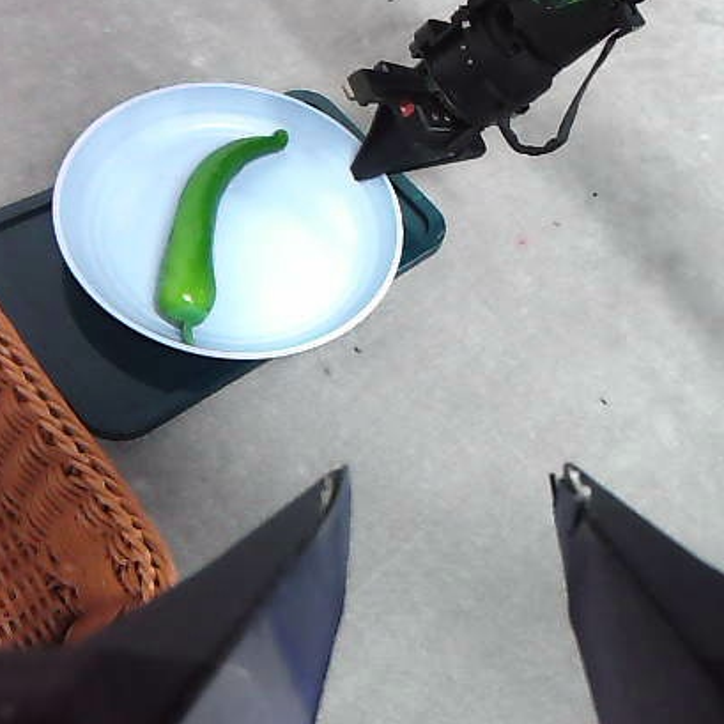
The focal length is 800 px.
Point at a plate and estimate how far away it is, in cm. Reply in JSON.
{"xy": [307, 236], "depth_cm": 52.7}
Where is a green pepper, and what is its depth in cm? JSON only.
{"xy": [184, 292], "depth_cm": 44.8}
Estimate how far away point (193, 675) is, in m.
0.071
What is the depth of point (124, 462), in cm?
42.0
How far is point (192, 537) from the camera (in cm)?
41.0
